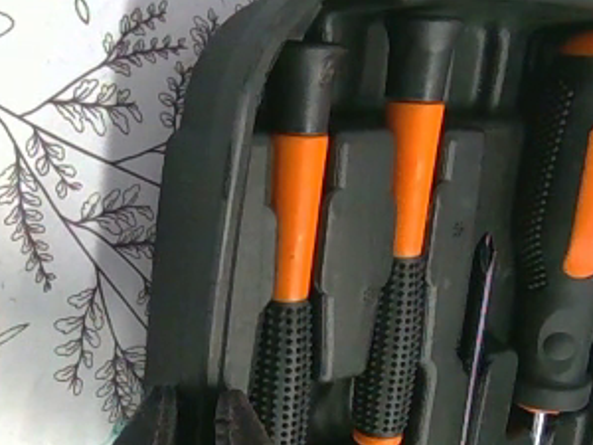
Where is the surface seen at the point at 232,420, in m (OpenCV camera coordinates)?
(-0.010, 0.031, 0.119)

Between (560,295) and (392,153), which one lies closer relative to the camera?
(392,153)

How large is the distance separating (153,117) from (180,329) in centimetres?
4.2

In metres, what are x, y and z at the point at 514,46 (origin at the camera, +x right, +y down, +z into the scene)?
(0.049, -0.039, 0.185)

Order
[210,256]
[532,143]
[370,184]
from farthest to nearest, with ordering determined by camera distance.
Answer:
[532,143]
[370,184]
[210,256]

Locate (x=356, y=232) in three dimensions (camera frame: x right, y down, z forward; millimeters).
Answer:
(11, 2, 154)

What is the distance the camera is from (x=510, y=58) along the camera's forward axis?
0.18 m

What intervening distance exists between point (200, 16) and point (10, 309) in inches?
2.66

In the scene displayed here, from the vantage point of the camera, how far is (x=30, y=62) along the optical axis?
135mm

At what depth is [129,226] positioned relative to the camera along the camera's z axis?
0.501 feet

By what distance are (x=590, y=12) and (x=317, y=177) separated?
0.08 meters

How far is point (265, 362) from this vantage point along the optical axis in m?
0.15

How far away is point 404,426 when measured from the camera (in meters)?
0.18

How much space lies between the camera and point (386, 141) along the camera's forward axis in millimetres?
154

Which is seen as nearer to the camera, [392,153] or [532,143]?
[392,153]

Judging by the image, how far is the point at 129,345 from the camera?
15.8 centimetres

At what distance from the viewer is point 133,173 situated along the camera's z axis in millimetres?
151

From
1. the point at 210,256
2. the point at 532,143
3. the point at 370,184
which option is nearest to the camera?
the point at 210,256

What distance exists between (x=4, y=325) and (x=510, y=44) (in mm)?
126

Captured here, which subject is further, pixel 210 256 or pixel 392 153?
pixel 392 153

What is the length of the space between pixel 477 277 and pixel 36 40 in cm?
11.2

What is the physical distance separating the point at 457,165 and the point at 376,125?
23 millimetres

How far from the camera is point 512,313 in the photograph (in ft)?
0.66
